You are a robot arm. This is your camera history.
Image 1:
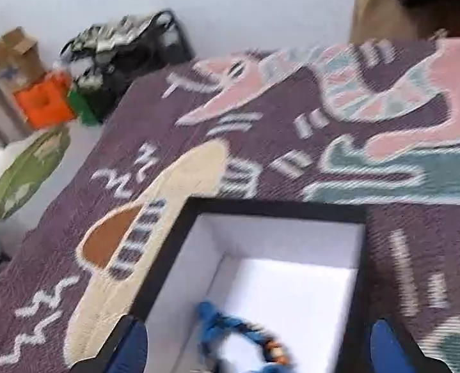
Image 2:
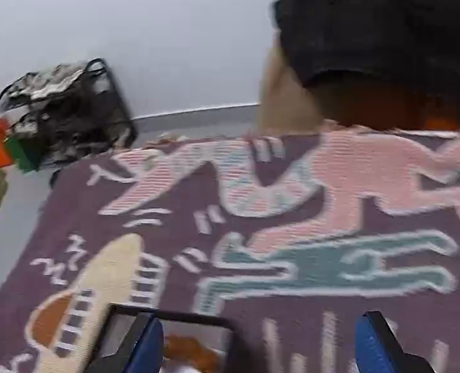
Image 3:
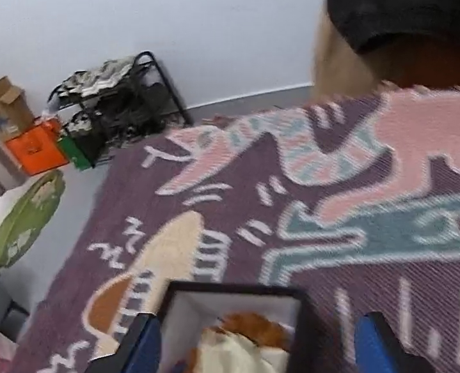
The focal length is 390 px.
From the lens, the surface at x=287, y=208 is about 36.9 cm away.
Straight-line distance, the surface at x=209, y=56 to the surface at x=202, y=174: 149.5 cm.
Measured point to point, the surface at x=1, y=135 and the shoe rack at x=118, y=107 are 108.9 cm apart.
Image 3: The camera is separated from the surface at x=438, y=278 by 25.7 cm.
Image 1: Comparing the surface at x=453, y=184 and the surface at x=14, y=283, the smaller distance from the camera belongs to the surface at x=453, y=184.
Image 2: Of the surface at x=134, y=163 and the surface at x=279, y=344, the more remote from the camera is the surface at x=134, y=163.
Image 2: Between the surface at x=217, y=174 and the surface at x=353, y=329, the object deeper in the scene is the surface at x=217, y=174.
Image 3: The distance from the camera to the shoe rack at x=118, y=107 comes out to 189.9 cm.
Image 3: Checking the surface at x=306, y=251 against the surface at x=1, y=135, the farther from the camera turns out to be the surface at x=1, y=135.
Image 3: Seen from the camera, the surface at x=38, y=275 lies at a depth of 173.8 cm.
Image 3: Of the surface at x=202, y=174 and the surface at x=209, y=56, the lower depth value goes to the surface at x=202, y=174.
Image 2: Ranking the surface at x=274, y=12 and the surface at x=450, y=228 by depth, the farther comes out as the surface at x=274, y=12.
